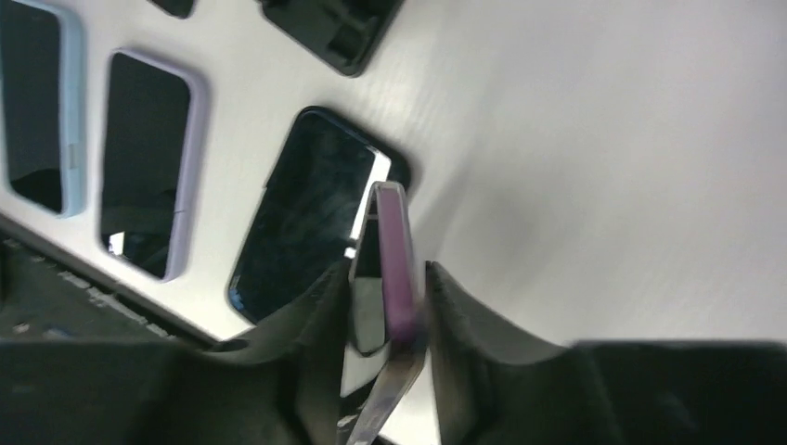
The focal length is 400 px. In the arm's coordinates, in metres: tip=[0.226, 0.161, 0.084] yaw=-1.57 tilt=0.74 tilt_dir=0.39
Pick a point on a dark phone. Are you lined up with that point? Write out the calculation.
Dark phone: at (334, 159)
Spot straight below the gripper: (387, 268)
Error right in the image ≈ -0.055 m
Error up in the image ≈ 0.036 m
Image right, in the arm's axes = (cos(yaw), sin(yaw)) = (cos(-1.57), sin(-1.57)) = (0.001, -1.000)
Image up, in the arm's axes = (-sin(yaw), cos(yaw)) = (1.000, 0.001)
Move = error right · image right + error up · image up = -0.055 · (0.001, -1.000) + 0.036 · (1.000, 0.001) = (0.036, 0.055) m
Goal = tip + move = (0.226, 0.161) + (0.036, 0.055) = (0.262, 0.216) m
Distance to move = √(0.036² + 0.055²) = 0.066 m
Lined up (within 0.02 m)? 0.066 ≥ 0.02, so no
